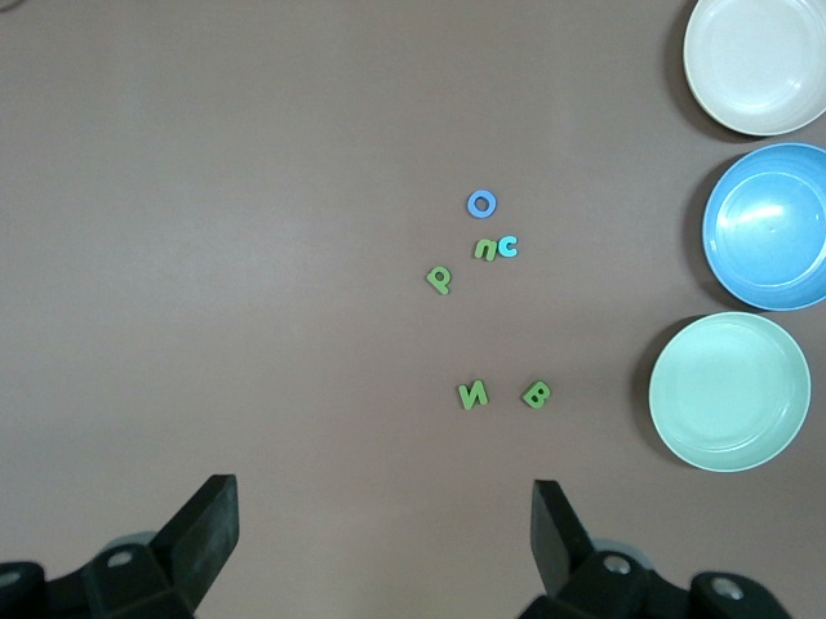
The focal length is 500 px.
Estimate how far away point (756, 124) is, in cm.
58.8
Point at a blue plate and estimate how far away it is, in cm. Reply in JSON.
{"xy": [764, 222], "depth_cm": 60.5}
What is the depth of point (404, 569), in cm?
64.4
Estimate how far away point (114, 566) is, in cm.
10.2
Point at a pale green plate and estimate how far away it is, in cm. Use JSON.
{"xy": [729, 392], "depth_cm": 62.3}
